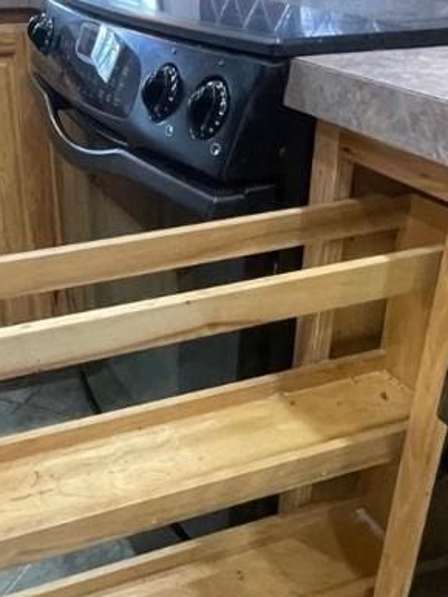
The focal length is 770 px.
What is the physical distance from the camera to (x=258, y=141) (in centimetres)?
72

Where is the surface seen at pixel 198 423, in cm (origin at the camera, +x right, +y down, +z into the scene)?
(-2, 12, 71)

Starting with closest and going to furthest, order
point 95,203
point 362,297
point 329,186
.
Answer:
point 362,297 → point 329,186 → point 95,203

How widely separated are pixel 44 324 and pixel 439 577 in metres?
0.40

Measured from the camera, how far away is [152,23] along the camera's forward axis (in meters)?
0.87

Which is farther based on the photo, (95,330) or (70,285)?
(70,285)

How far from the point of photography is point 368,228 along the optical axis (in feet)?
2.42

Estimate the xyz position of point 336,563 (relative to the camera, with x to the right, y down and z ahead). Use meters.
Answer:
(0.13, 0.30, 0.86)

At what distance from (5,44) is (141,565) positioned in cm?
102

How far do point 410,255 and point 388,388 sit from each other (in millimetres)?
175

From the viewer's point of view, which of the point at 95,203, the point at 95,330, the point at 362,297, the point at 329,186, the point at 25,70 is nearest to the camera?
the point at 95,330

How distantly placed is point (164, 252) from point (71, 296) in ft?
3.53

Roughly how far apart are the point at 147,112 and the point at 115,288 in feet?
1.36

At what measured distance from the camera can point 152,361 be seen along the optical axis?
1040 mm

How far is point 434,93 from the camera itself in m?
0.56

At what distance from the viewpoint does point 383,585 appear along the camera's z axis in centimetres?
76

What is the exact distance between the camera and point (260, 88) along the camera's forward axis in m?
0.71

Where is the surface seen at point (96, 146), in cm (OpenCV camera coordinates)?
(-17, -20, 106)

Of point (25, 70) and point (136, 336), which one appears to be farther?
point (25, 70)

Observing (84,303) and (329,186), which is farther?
(84,303)

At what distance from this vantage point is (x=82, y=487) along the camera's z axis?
2.00ft

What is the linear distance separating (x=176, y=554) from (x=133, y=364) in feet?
1.07

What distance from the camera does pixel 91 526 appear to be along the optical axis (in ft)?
1.91
